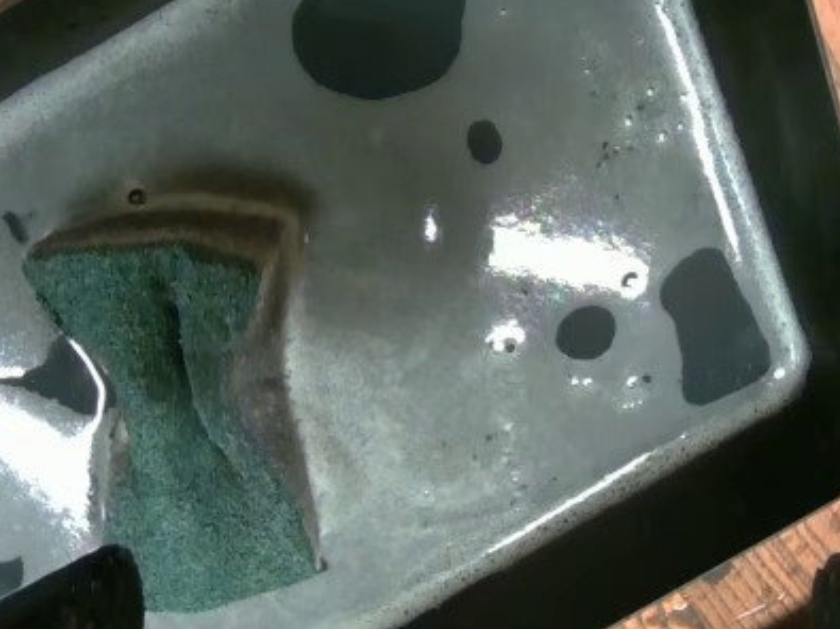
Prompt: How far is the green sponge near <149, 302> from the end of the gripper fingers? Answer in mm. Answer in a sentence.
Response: The distance separating the green sponge near <149, 302> from the fingertips is 86 mm.

